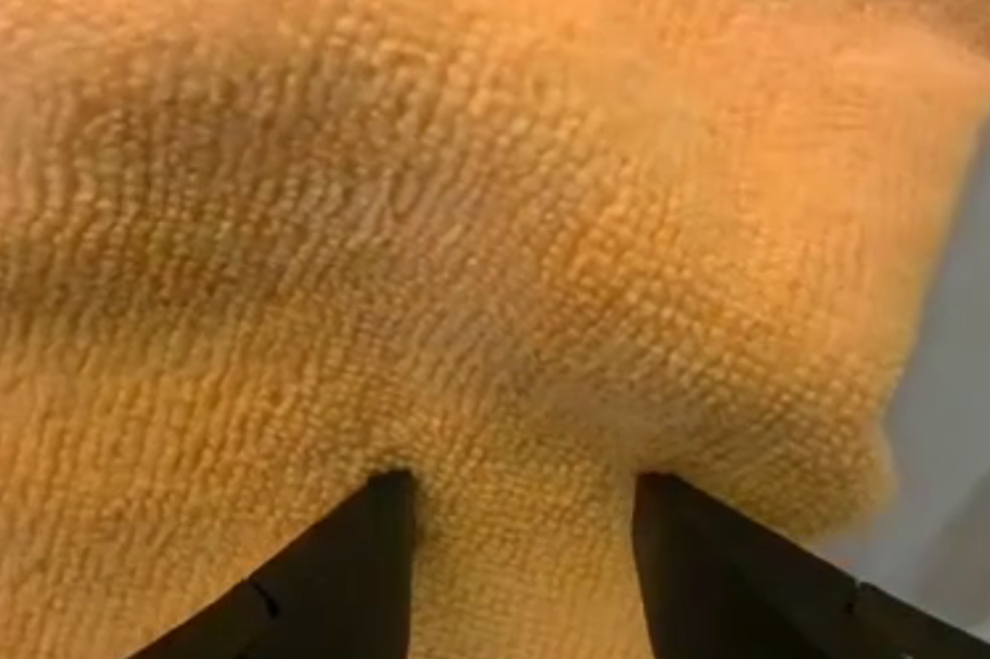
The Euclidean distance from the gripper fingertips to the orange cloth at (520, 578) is 0.010 meters.
